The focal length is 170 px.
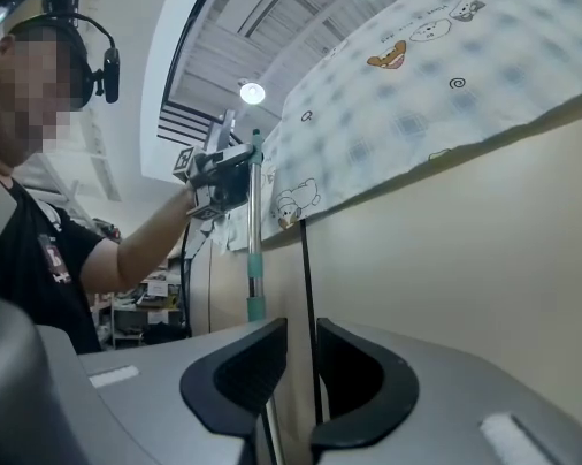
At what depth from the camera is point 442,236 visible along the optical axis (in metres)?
0.143

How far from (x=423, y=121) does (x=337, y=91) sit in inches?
8.04

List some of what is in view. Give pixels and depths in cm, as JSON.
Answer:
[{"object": "mop pole", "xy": [253, 253], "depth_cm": 26.1}]

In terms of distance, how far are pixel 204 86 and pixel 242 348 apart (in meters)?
4.795

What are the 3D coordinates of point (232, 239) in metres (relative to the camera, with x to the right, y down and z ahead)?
(-0.226, 0.029, 0.660)

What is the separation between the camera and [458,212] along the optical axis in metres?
0.131

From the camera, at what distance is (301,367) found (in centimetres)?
28.5

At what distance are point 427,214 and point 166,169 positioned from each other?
2.422 m

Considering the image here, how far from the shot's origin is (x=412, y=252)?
0.167 m

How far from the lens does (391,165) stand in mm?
186

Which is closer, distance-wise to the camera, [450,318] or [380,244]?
[450,318]

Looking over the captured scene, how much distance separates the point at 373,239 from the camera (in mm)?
211

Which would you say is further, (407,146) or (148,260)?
(148,260)

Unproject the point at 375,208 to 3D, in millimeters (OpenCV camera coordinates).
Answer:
(111, -31, 212)

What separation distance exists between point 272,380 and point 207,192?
321mm

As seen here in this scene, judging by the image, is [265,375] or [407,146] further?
[407,146]

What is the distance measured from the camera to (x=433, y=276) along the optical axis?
14.5 cm

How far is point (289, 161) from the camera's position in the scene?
0.363 meters
